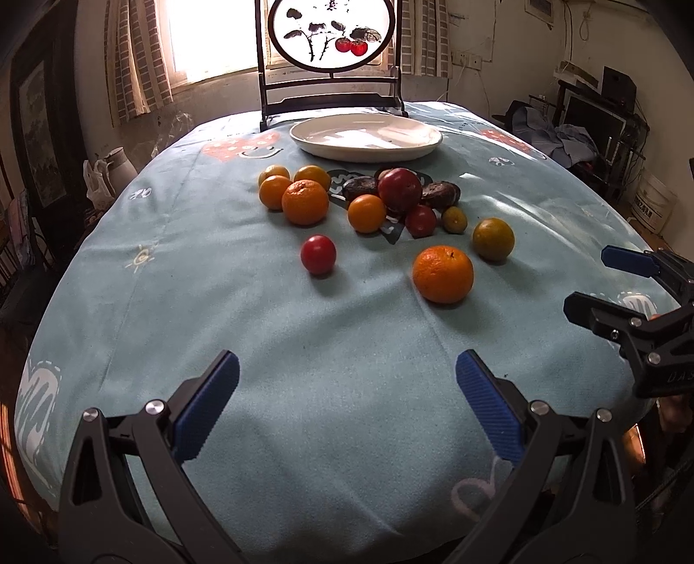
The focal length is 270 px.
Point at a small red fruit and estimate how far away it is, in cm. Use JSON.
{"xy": [319, 254], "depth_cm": 19.5}
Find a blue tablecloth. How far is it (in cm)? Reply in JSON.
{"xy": [303, 369], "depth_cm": 14.8}
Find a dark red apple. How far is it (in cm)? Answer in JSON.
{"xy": [399, 189], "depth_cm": 21.7}
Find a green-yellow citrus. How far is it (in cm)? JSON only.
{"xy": [493, 239], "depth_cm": 19.8}
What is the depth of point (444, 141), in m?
0.45
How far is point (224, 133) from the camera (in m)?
0.53
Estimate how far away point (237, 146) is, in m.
0.43
